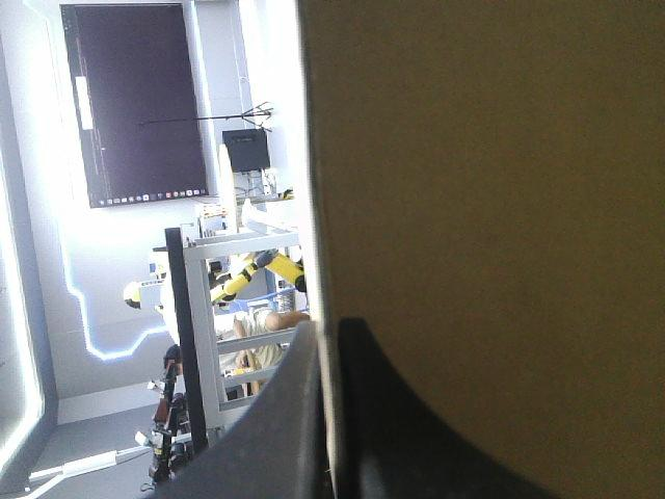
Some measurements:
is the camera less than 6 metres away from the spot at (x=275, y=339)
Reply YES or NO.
YES
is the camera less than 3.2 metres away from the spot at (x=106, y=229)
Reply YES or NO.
NO
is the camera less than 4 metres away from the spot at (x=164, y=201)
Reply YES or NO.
NO
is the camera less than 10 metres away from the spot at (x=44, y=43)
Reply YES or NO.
YES
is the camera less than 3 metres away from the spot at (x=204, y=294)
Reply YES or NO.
YES
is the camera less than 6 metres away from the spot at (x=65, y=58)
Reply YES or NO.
YES
